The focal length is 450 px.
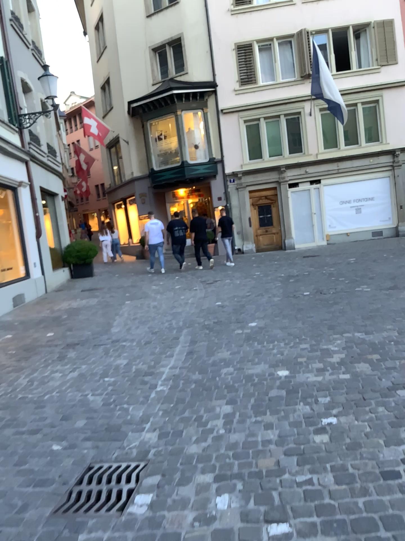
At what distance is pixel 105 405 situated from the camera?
3.40 metres

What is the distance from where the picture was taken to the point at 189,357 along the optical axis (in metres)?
4.38

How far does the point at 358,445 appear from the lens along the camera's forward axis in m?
2.35

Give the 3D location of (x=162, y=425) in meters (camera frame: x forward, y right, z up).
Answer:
(2.96, -0.26, -1.05)

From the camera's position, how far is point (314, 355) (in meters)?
3.89

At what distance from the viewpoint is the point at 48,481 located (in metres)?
2.45

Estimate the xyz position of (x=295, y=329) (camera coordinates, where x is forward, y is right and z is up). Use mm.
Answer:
(4809, 1002, -694)

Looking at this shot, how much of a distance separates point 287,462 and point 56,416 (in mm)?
1803

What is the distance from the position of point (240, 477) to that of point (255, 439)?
370 millimetres

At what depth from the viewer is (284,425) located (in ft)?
8.85

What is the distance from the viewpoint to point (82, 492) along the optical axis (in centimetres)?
235

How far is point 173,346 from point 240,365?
3.73 ft

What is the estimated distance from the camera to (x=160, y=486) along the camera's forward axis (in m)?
2.28

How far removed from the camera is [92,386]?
382cm

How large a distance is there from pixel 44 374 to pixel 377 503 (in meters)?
3.28

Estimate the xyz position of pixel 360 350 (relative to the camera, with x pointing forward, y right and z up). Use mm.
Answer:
(3830, 1354, -733)
